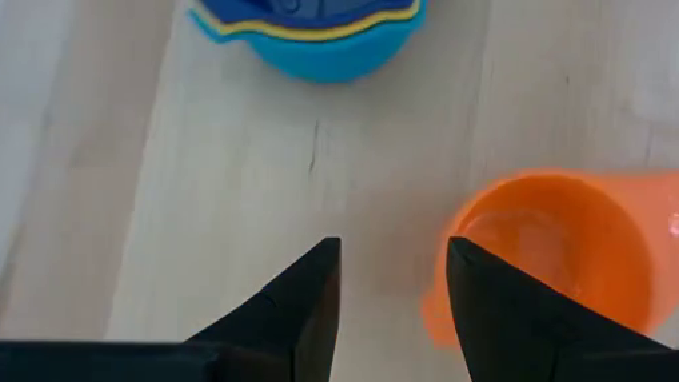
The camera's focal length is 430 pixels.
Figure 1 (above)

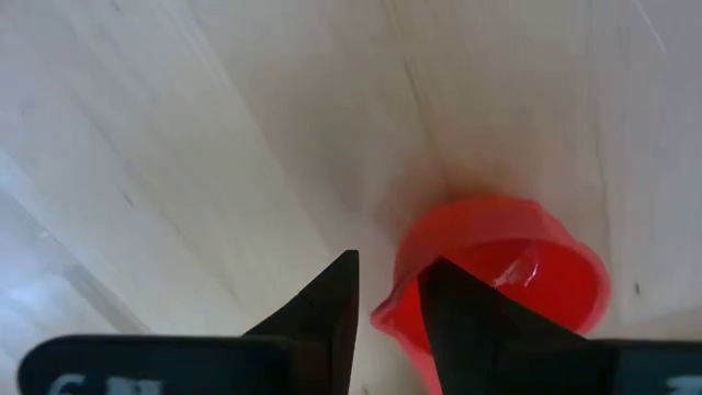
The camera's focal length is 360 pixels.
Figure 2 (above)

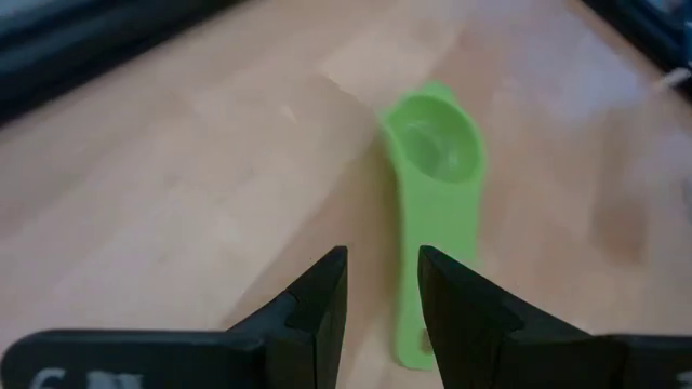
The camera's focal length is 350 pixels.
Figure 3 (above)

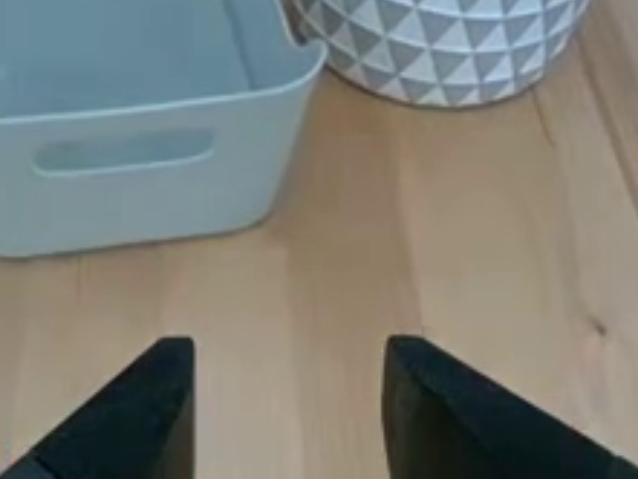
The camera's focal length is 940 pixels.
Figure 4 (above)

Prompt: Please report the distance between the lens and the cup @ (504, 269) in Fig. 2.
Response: 0.115 m.

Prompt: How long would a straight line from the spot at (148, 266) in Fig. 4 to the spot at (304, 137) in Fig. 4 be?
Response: 0.091 m.

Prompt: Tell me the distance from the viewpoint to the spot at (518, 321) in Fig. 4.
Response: 0.350 m.

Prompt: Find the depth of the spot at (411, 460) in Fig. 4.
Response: 0.096 m.

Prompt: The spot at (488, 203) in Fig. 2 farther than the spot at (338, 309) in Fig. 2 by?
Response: 0.039 m.

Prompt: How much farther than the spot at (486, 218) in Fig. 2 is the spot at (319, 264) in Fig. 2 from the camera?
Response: 0.025 m.

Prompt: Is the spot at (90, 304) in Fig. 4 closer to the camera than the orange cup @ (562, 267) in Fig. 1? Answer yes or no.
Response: No.

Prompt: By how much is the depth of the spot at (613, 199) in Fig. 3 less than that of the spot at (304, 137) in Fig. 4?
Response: 0.143 m.

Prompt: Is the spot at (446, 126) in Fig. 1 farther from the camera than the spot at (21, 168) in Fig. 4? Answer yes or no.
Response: No.

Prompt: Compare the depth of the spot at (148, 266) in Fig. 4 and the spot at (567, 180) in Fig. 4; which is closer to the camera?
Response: The spot at (148, 266) in Fig. 4.

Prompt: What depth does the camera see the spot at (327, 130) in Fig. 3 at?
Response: 0.173 m.

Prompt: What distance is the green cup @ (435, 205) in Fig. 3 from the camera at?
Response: 0.153 m.

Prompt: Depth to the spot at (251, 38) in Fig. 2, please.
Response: 0.093 m.

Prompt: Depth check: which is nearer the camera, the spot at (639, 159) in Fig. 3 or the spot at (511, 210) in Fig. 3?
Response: The spot at (511, 210) in Fig. 3.

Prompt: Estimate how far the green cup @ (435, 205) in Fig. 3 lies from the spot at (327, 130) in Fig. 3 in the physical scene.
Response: 0.064 m.

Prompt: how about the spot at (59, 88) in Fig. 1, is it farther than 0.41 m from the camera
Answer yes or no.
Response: No.

